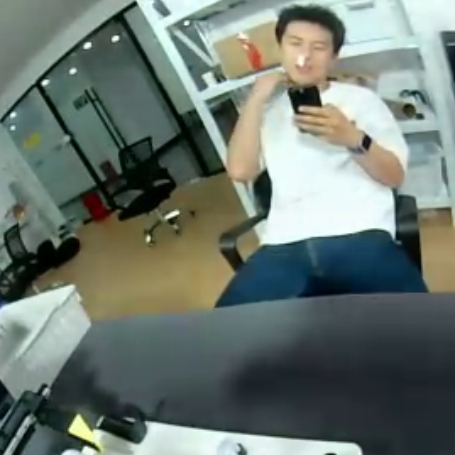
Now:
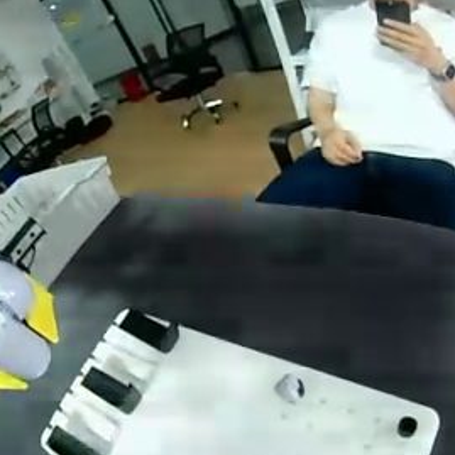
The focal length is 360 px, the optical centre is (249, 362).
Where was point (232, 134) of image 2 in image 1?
[192, 242]
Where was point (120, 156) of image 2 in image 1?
[91, 277]
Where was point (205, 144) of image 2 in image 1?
[168, 256]
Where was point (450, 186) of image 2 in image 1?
[387, 251]
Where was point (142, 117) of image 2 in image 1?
[107, 236]
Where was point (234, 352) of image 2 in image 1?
[193, 434]
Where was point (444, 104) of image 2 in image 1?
[367, 174]
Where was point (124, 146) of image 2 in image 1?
[93, 267]
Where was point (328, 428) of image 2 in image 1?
out of view
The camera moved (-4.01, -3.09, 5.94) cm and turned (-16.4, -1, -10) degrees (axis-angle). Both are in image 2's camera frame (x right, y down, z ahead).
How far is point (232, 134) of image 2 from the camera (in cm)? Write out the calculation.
In image 1: (192, 242)
Lens distortion: too large to triangulate
Depth ≈ 212.8 cm
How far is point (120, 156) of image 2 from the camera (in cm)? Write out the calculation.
In image 1: (91, 277)
Lens distortion: too large to triangulate
Depth ≈ 254.3 cm
